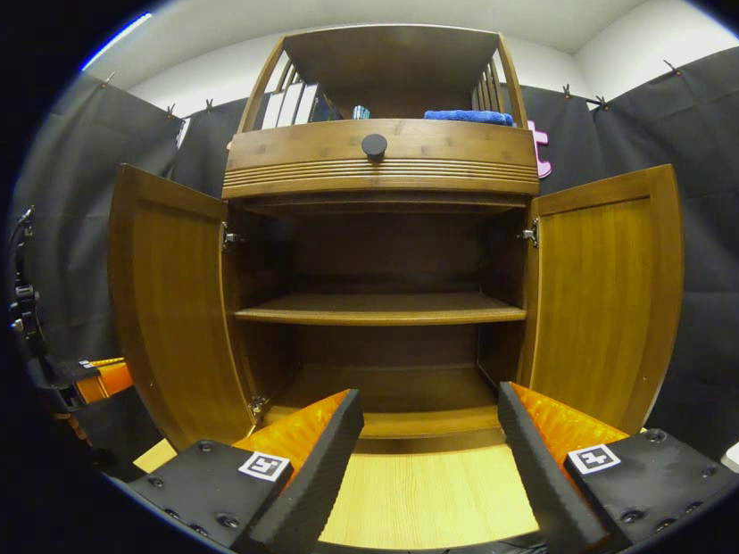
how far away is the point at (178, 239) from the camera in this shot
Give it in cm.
About 34.0 cm from the camera.
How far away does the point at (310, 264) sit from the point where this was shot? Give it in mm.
Approximately 889 mm.
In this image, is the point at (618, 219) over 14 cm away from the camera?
Yes
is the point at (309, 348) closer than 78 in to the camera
Yes
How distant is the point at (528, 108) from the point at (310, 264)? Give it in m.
It comes to 1.229 m.
